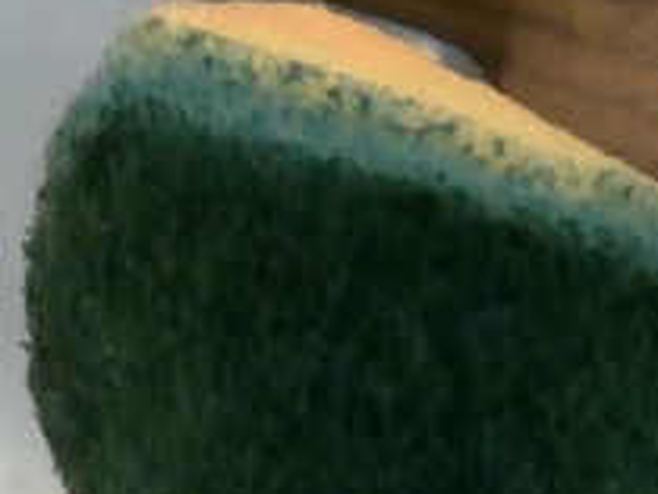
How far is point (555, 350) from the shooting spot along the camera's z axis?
0.208 ft

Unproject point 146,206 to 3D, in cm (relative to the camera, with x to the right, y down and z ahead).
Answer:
(-1.2, -0.2, 6.6)

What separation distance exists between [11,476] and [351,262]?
218 mm

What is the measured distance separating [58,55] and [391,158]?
185 millimetres

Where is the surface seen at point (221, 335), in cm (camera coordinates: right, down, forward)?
(-0.7, 0.6, 6.4)

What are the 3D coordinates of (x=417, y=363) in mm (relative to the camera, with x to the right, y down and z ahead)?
(5, 7, 62)

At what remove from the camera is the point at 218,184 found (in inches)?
2.56

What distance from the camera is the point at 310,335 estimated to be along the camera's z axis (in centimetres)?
6.3

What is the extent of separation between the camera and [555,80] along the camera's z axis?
0.220 m

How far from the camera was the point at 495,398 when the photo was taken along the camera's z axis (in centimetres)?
6.2

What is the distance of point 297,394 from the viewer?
0.206 ft

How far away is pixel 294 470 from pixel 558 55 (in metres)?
0.172

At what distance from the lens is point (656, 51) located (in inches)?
8.47

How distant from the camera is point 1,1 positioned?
23.4 centimetres

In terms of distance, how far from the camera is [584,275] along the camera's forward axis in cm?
6.4
